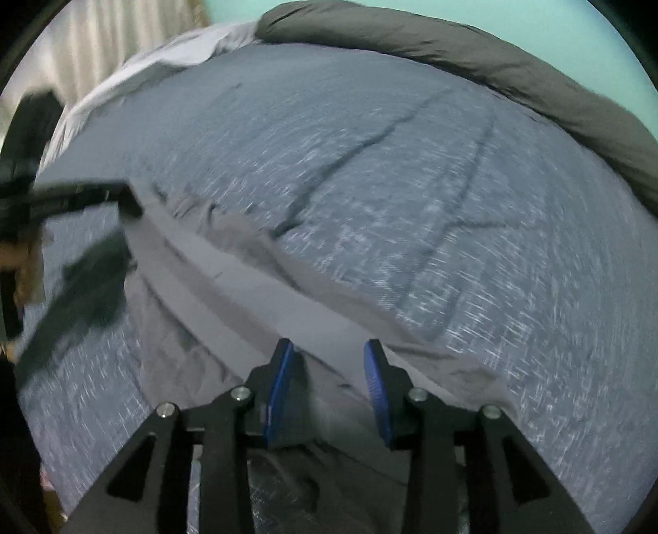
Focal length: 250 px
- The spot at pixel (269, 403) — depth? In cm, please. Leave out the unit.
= 7.4
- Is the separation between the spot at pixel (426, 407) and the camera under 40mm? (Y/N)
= N
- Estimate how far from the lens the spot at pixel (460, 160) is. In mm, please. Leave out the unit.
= 221
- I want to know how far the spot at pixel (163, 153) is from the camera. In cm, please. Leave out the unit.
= 24.6
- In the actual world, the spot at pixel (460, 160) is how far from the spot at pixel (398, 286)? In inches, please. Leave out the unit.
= 7.0
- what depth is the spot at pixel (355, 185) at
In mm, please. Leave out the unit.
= 197
